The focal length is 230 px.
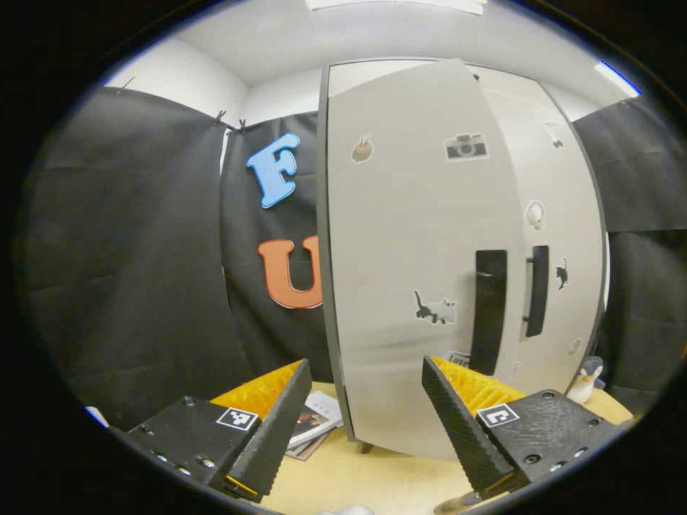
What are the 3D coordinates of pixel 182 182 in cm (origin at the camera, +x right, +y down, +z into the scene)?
(-63.1, -32.5, 67.3)

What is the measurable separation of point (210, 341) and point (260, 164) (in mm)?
870

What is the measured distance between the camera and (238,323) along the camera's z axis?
0.934 m

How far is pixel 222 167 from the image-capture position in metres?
0.891

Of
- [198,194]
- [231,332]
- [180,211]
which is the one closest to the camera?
[180,211]

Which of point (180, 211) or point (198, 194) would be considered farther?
point (198, 194)

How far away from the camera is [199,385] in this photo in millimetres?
626

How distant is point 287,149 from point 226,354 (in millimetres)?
1027

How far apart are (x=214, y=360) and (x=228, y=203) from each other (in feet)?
2.486

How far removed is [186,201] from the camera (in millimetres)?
705

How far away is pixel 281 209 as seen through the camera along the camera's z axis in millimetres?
902

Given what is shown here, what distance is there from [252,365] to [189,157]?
3.539 ft

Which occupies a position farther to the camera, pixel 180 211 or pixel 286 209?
pixel 286 209

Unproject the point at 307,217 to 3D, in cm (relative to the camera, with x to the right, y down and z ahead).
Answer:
(-14.5, -17.8, 88.9)

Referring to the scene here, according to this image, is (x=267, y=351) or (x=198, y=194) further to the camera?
(x=267, y=351)

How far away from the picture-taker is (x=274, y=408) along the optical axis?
0.086 meters

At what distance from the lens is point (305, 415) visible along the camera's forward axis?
491 mm

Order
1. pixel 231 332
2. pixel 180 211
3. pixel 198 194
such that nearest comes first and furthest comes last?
pixel 180 211 < pixel 198 194 < pixel 231 332

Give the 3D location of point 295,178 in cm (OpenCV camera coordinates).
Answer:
(-20.1, -36.6, 87.6)

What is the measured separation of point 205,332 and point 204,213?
536mm

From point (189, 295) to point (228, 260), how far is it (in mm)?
266

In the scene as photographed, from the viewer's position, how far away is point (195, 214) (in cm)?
75.2

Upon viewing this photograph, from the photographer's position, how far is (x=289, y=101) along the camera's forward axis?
87.3 cm
